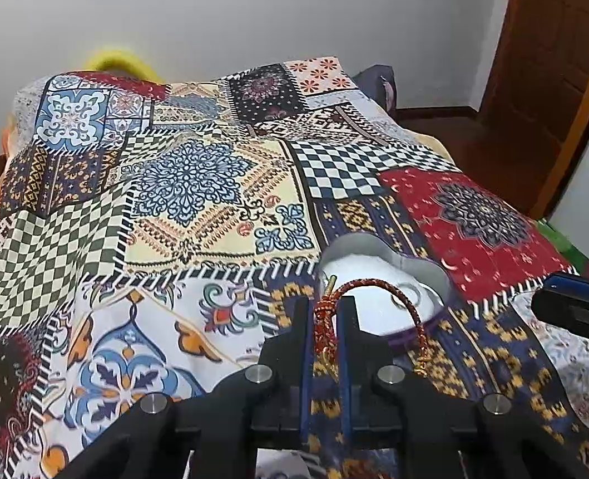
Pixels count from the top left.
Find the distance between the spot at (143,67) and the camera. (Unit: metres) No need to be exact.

1.13

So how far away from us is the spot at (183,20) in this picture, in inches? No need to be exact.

42

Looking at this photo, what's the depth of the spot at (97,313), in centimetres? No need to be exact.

21

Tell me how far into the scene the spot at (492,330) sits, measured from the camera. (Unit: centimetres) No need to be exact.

22

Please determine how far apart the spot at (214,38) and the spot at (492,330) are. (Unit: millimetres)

1368

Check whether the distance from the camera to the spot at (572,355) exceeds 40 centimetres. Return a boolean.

false

